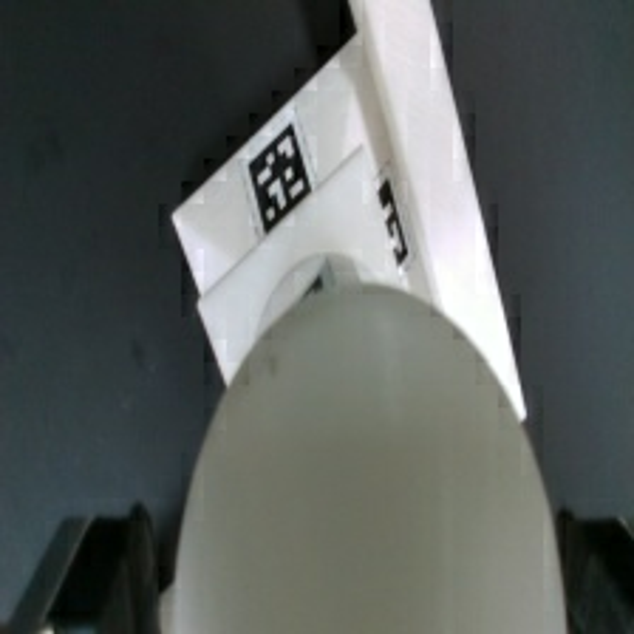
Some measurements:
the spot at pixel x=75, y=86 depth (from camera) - 0.178 m.
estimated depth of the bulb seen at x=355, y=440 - 0.066 m.
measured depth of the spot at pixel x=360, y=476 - 0.066 m.
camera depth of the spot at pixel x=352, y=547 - 0.066 m.
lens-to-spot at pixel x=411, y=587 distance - 0.065 m.
